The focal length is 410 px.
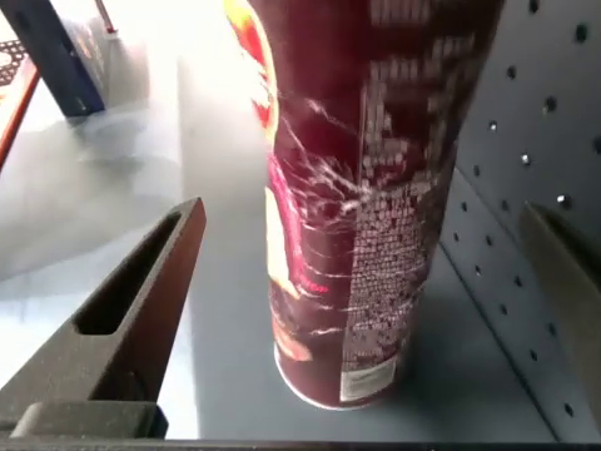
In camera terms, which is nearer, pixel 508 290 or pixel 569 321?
pixel 569 321

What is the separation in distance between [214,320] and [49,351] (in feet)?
0.56

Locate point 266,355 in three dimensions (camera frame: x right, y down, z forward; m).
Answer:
(-0.018, 0.070, 0.224)

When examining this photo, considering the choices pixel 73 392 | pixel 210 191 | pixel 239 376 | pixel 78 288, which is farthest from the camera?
pixel 210 191

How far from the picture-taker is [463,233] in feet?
0.68

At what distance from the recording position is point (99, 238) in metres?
0.29

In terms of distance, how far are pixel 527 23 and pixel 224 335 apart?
0.20 m

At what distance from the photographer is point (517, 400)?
193 millimetres

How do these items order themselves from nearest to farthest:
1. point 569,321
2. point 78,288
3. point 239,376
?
1. point 569,321
2. point 239,376
3. point 78,288

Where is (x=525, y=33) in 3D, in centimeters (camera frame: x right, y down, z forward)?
(8.1, -6.9, 14.0)

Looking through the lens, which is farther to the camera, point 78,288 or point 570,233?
point 78,288

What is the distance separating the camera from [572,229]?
99 millimetres

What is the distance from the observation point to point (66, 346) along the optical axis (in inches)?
3.01

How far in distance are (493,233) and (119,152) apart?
311mm

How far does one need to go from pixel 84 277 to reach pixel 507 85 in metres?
0.26

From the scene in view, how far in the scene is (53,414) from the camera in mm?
64

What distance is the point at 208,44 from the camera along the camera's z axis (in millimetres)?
521

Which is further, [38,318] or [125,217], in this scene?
[125,217]

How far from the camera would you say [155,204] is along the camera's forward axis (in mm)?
314

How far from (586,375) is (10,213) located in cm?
35.9

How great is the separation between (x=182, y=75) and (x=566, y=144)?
418 millimetres

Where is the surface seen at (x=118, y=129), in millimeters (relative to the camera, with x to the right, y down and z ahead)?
(-165, -88, 389)

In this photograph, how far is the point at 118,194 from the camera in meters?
0.32
